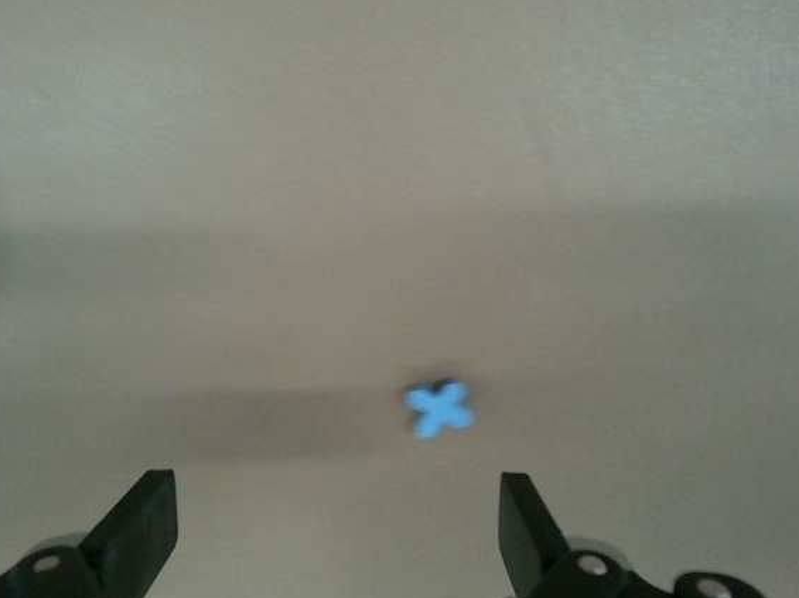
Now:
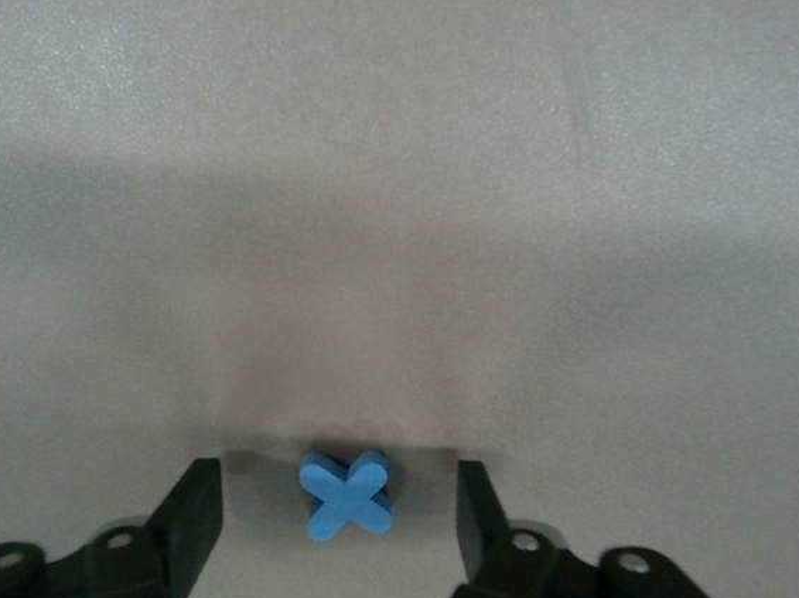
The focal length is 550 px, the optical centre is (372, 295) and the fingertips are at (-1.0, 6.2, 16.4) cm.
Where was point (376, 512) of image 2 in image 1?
[460, 413]
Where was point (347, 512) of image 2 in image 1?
[443, 417]
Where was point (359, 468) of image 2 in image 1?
[448, 388]
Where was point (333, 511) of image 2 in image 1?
[432, 417]
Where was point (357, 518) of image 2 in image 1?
[449, 420]
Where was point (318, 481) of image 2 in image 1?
[422, 399]
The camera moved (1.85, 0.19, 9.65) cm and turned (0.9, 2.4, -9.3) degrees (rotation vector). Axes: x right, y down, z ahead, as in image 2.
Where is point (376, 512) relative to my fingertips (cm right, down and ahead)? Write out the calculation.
In image 1: (460, 413)
Lens distortion: small
Without the rotation = (460, 413) rotated by (-0.9, -2.4, 9.3) degrees = (416, 432)
Shift in y = 432 − 512 = -80 px
Pixels from centre = 432 − 295 = 137 px
Depth = (focal length × move down − pixels from centre × move ahead) / shift = (550 × 0.19 − 137 × 9.65) / (-80) = (104.5 − 1322.05) / (-80) = -1217.55 / (-80) = 15.2 cm
Right of the camera = (x − centre x) × depth / focal length = (376 − 372) × 15.2 / 550 = 0.1 cm
Down from the camera = (y − centre y) × depth / focal length = (512 − 295) × 15.2 / 550 = 6.0 cm
Offset = (right, down, depth) − fingertips = (0.1, 6.0, 15.2) − (-1.0, 6.2, 16.4) = (1.1, -0.2, -1.2) cm
Between the fingers? yes
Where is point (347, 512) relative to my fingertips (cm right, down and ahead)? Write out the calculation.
In image 1: (443, 417)
Lens distortion: small
Without the rotation = (443, 417) rotated by (-0.9, -2.4, 9.3) degrees = (399, 434)
Shift in y = 434 − 512 = -78 px
Pixels from centre = 434 − 295 = 139 px
Depth = (focal length × move down − pixels from centre × move ahead) / shift = (550 × 0.19 − 139 × 9.65) / (-78) = (104.5 − 1341.35) / (-78) = -1236.85 / (-78) = 15.9 cm
Right of the camera = (x − centre x) × depth / focal length = (347 − 372) × 15.9 / 550 = -0.7 cm
Down from the camera = (y − centre y) × depth / focal length = (512 − 295) × 15.9 / 550 = 6.3 cm
Offset = (right, down, depth) − fingertips = (-0.7, 6.3, 15.9) − (-1.0, 6.2, 16.4) = (0.3, 0.1, -0.5) cm
Between the fingers? yes
